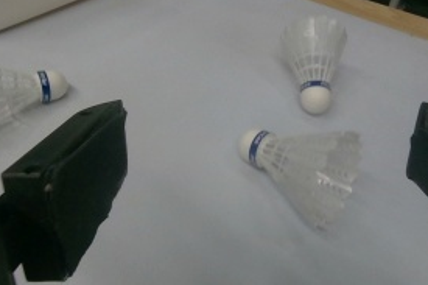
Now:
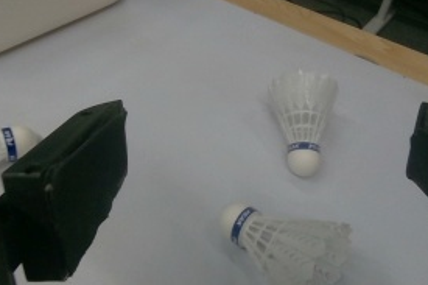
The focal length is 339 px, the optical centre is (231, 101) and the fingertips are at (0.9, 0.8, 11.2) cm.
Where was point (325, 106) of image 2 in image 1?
[335, 49]
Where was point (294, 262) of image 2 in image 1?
[306, 178]
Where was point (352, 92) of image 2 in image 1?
[361, 48]
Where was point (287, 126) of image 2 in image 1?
[299, 69]
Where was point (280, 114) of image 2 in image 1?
[292, 59]
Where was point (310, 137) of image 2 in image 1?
[321, 76]
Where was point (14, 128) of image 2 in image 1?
[48, 71]
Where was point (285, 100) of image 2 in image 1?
[296, 45]
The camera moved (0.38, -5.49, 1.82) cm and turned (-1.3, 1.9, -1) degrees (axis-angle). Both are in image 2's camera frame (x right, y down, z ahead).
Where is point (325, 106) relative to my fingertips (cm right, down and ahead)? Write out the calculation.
Match in image 1: (335, 49)
Lens distortion: small
Corrected for the turn = (335, 49) rotated by (1.3, -1.9, 1) degrees = (324, 43)
Shift in y = 43 - 106 = -63 px
Pixels from centre = 43 - 101 = -58 px
Depth = (focal length × move down - pixels from centre × move ahead) / shift = (339 × (-5.49) - (-58) × 1.82) / (-63) = (-1861.11 - (-105.56)) / (-63) = -1755.55 / (-63) = 27.9 cm
Right of the camera = (x - centre x) × depth / focal length = (325 - 231) × 27.9 / 339 = 7.7 cm
Down from the camera = (y - centre y) × depth / focal length = (106 - 101) × 27.9 / 339 = 0.4 cm
From the fingertips = (right, down, depth) - fingertips = (7.7, 0.4, 27.9) - (0.9, 0.8, 11.2) = (6.8, -0.4, 16.7) cm
Between the fingers? no
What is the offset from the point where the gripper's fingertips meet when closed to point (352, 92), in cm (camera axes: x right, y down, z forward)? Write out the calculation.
Match in image 1: (361, 48)
Lens distortion: small
Corrected for the turn = (361, 48) rotated by (1.3, -1.9, 1) degrees = (350, 43)
Shift in y = 43 - 92 = -49 px
Pixels from centre = 43 - 101 = -58 px
Depth = (focal length × move down - pixels from centre × move ahead) / shift = (339 × (-5.49) - (-58) × 1.82) / (-49) = (-1861.11 - (-105.56)) / (-49) = -1755.55 / (-49) = 35.8 cm
Right of the camera = (x - centre x) × depth / focal length = (352 - 231) × 35.8 / 339 = 12.8 cm
Down from the camera = (y - centre y) × depth / focal length = (92 - 101) × 35.8 / 339 = -1.0 cm
From the fingertips = (right, down, depth) - fingertips = (12.8, -1.0, 35.8) - (0.9, 0.8, 11.2) = (11.9, -1.8, 24.6) cm
Between the fingers? no
